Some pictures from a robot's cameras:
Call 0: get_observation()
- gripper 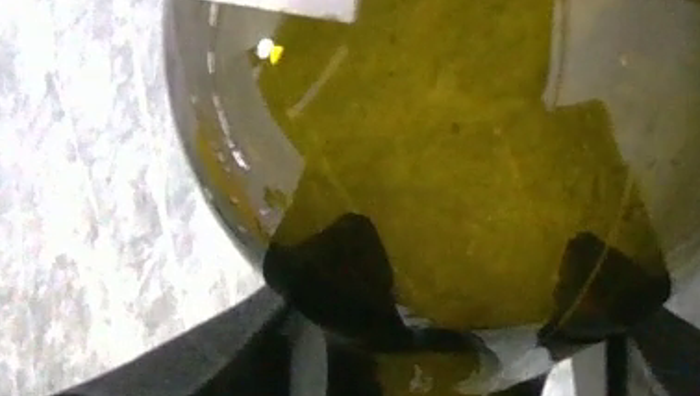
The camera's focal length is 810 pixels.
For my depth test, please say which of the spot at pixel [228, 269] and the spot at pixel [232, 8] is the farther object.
the spot at pixel [228, 269]

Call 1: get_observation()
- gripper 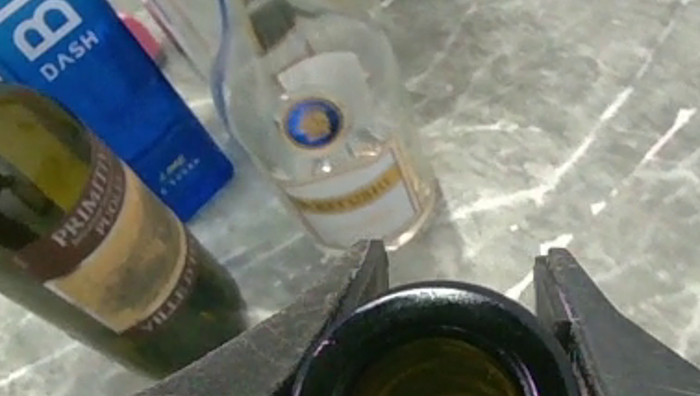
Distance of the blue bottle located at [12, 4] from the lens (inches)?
14.8 in

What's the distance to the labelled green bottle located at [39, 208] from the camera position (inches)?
13.1 in

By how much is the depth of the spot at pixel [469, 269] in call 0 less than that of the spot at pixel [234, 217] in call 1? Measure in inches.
17.6 in

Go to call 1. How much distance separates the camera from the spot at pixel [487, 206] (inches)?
18.9 in

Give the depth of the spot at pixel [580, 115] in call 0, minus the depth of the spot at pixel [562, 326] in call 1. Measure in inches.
-1.3 in

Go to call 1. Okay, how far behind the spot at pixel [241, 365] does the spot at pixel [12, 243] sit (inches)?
9.6 in

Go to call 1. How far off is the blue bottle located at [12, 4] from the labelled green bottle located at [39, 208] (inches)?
4.0 in

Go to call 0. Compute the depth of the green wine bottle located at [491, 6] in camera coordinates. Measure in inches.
2.8 in

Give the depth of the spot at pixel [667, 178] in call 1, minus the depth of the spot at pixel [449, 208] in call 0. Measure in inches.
14.8 in

